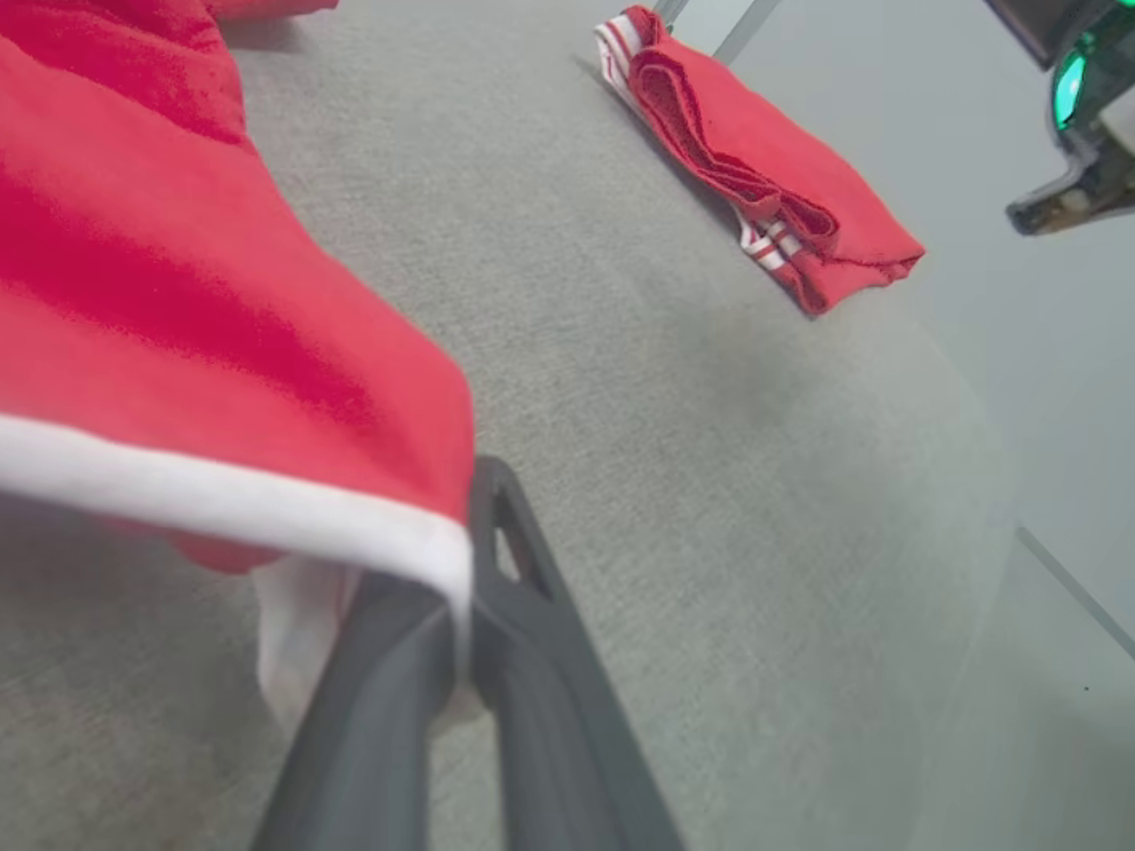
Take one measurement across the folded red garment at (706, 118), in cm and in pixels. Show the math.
Real size ≈ 18.1 cm
Edge pixels: (607, 20), (875, 287)
Size in pixels = √((875 - 607)² + (287 - 20)²) = 378 px
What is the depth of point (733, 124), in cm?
36.6
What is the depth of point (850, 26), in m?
1.07
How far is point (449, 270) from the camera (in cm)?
23.3
